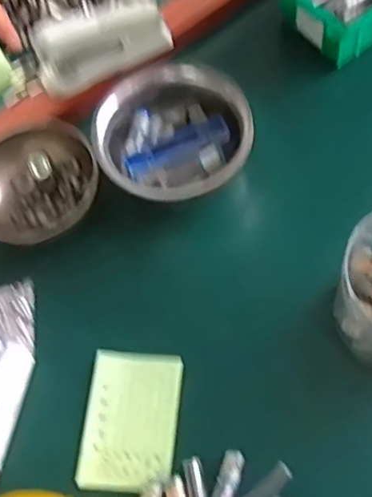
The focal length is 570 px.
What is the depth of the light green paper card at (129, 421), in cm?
43.6
